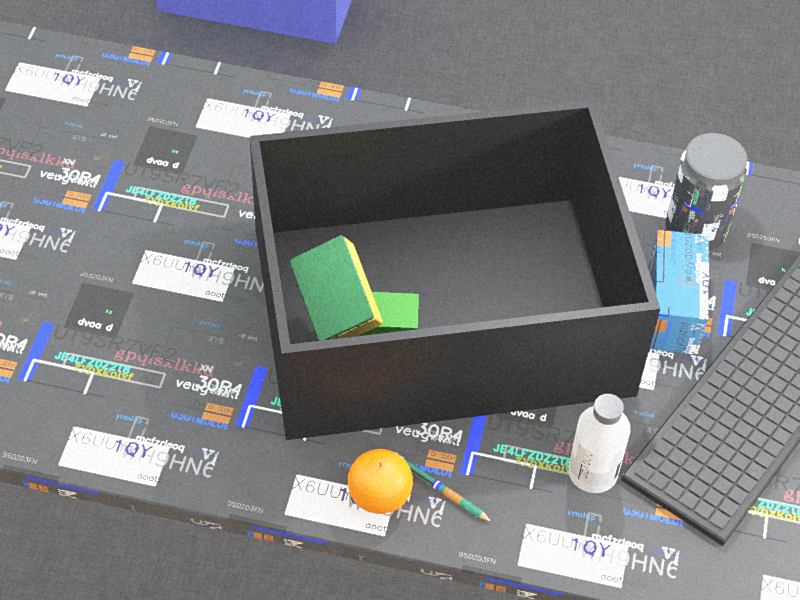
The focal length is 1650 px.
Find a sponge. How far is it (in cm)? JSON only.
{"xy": [336, 290], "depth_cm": 180.7}
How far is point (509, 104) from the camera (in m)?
3.367
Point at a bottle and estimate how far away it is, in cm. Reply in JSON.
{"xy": [599, 445], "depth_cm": 172.3}
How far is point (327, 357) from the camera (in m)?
1.708
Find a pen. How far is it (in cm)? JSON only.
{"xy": [446, 491], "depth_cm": 178.4}
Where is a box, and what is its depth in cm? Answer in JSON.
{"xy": [680, 290], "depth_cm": 187.4}
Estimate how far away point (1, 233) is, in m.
1.984
